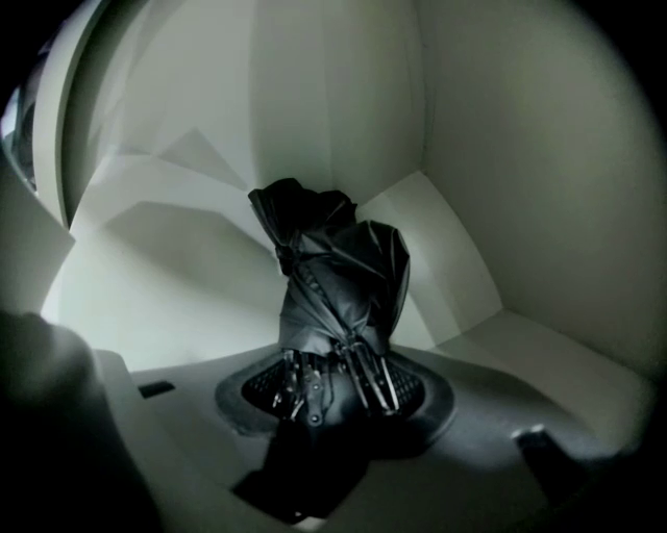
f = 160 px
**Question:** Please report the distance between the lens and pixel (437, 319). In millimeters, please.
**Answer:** It's 261 mm away.

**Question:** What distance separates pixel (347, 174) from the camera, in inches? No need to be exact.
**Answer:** Pixel (347, 174) sits about 8 in away.

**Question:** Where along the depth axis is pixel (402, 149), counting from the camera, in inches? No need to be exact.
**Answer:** Roughly 8 in from the viewpoint.

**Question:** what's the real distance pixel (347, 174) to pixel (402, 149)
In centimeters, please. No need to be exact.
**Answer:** Looks like 11 cm.

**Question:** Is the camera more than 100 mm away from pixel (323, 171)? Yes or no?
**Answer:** Yes.

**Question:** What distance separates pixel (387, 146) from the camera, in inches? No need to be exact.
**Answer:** It's roughly 8 in from the lens.

